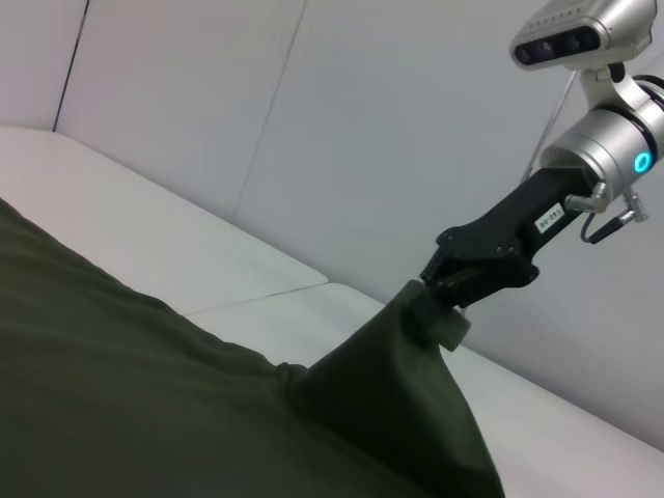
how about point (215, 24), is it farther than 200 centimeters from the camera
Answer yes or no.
no
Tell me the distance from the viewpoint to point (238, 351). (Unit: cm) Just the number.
52.9
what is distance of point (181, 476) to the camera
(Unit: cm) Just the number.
36.6
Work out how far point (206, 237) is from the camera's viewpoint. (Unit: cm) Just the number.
83.1
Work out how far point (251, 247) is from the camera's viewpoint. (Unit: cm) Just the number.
86.2
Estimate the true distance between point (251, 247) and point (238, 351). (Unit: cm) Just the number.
34.6
